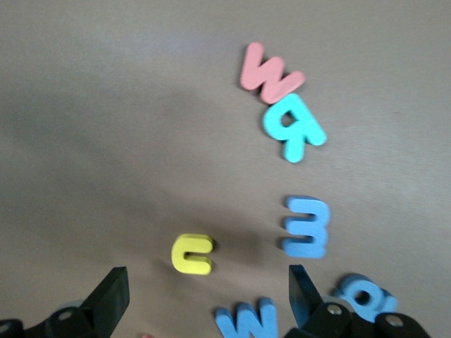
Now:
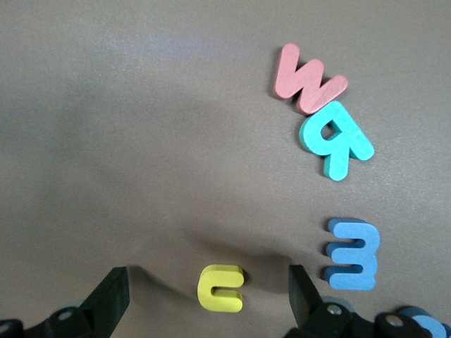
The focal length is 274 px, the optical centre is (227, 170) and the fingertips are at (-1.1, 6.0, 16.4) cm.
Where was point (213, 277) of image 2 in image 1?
[186, 244]
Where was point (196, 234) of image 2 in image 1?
[172, 207]
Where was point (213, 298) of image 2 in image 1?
[185, 262]
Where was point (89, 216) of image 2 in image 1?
[79, 188]
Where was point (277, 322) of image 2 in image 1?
[241, 285]
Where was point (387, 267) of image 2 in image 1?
[336, 239]
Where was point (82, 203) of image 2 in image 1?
[73, 177]
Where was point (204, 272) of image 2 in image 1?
[178, 239]
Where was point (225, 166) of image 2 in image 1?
[198, 148]
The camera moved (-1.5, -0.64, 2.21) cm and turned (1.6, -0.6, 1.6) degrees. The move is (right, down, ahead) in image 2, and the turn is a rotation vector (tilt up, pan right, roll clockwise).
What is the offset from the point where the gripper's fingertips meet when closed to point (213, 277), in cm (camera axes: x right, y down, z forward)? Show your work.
Same point in image 1: (186, 244)
Lens distortion: small
With the camera's turn undone = (186, 244) rotated by (-1.6, 0.6, -1.6) degrees = (191, 253)
Shift in y = 253 − 277 = -24 px
Pixels from centre = 253 − 170 = 83 px
Depth = (focal length × move down − pixels from centre × move ahead) ÷ shift = (274 × (-0.64) − 83 × 2.21) ÷ (-24) = (-175.36 − 183.43) ÷ (-24) = -358.79 ÷ (-24) = 14.9 cm
Right of the camera = (x − centre x) × depth ÷ focal length = (213 − 227) × 14.9 ÷ 274 = -0.8 cm
Down from the camera = (y − centre y) × depth ÷ focal length = (277 − 170) × 14.9 ÷ 274 = 5.8 cm
Offset = (right, down, depth) − fingertips = (-0.8, 5.8, 14.9) − (-1.1, 6.0, 16.4) = (0.3, -0.2, -1.5) cm
Is that point where the fingertips would close? yes
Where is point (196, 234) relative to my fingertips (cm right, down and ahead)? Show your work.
Same point in image 1: (172, 207)
Lens distortion: small
With the camera's turn undone = (172, 207) rotated by (-1.6, 0.6, -1.6) degrees = (176, 216)
Shift in x = 176 − 196 = -20 px
Pixels from centre = 176 − 227 = -51 px
Depth = (focal length × move right − pixels from centre × move ahead) ÷ shift = (274 × (-1.5) − (-51) × 2.21) ÷ (-20) = (-411 − (-112.71)) ÷ (-20) = -298.29 ÷ (-20) = 14.9 cm
Right of the camera = (x − centre x) × depth ÷ focal length = (196 − 227) × 14.9 ÷ 274 = -1.7 cm
Down from the camera = (y − centre y) × depth ÷ focal length = (234 − 170) × 14.9 ÷ 274 = 3.5 cm
Offset = (right, down, depth) − fingertips = (-1.7, 3.5, 14.9) − (-1.1, 6.0, 16.4) = (-0.6, -2.5, -1.5) cm
Is that point where the fingertips would close? no
